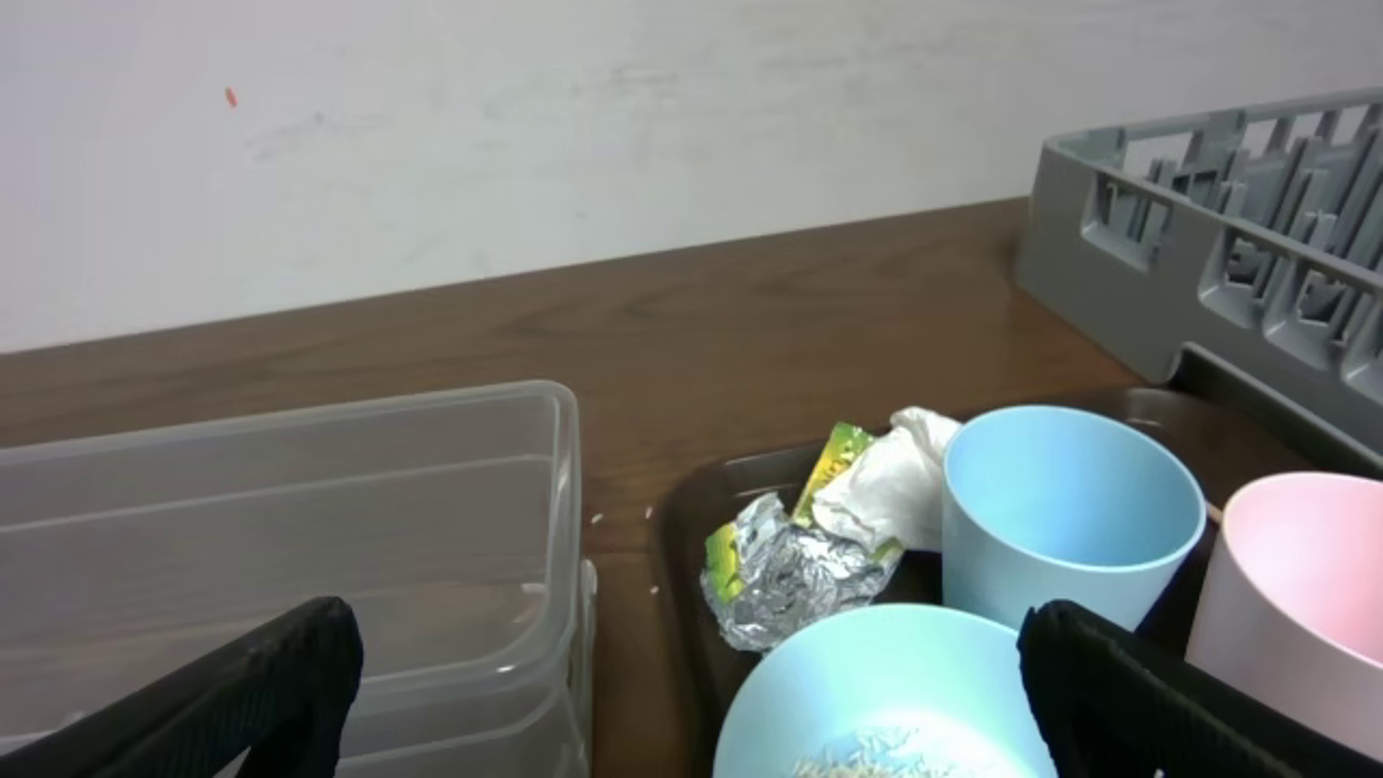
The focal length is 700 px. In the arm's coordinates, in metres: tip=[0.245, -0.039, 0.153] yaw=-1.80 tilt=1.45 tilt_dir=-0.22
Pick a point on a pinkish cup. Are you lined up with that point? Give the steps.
Pinkish cup: pixel (1288, 614)
Going straight down, the gripper lands: below the picture
Offset right in the picture ≈ 0.144 m
Offset up in the picture ≈ 0.054 m
Picture right, in the arm's axes = (cos(yaw), sin(yaw)) = (cos(-1.80), sin(-1.80)) = (-0.227, -0.974)
Picture up, in the arm's axes = (-sin(yaw), cos(yaw)) = (0.974, -0.227)
Move = offset right × picture right + offset up × picture up = 0.144 × (-0.227, -0.974) + 0.054 × (0.974, -0.227) = (0.020, -0.153) m
New position = tip + move = (0.245, -0.039) + (0.020, -0.153) = (0.265, -0.192) m
Distance to move = √(0.020² + (-0.153)²) = 0.154 m
Lined up (within 0.02 m)? 0.154 ≥ 0.02, so no
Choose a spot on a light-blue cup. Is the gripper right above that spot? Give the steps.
Light-blue cup: pixel (1072, 519)
Going straight down, the gripper lands: below the picture
Offset right in the picture ≈ 0.131 m
Offset up in the picture ≈ 0.126 m
Picture right, in the arm's axes = (cos(yaw), sin(yaw)) = (cos(-1.80), sin(-1.80)) = (-0.227, -0.974)
Picture up, in the arm's axes = (-sin(yaw), cos(yaw)) = (0.974, -0.227)
Move = offset right × picture right + offset up × picture up = 0.131 × (-0.227, -0.974) + 0.126 × (0.974, -0.227) = (0.093, -0.156) m
New position = tip + move = (0.245, -0.039) + (0.093, -0.156) = (0.338, -0.195) m
Distance to move = √(0.093² + (-0.156)²) = 0.182 m
Lined up (within 0.02 m)? 0.182 ≥ 0.02, so no
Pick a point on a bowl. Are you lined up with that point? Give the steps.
Bowl: pixel (887, 688)
Going straight down, the gripper lands: below the picture
Offset right in the picture ≈ 0.054 m
Offset up in the picture ≈ 0.074 m
Picture right, in the arm's axes = (cos(yaw), sin(yaw)) = (cos(-1.80), sin(-1.80)) = (-0.227, -0.974)
Picture up, in the arm's axes = (-sin(yaw), cos(yaw)) = (0.974, -0.227)
Move = offset right × picture right + offset up × picture up = 0.054 × (-0.227, -0.974) + 0.074 × (0.974, -0.227) = (0.060, -0.069) m
New position = tip + move = (0.245, -0.039) + (0.060, -0.069) = (0.305, -0.108) m
Distance to move = √(0.060² + (-0.069)²) = 0.091 m
Lined up (within 0.02 m)? 0.091 ≥ 0.02, so no
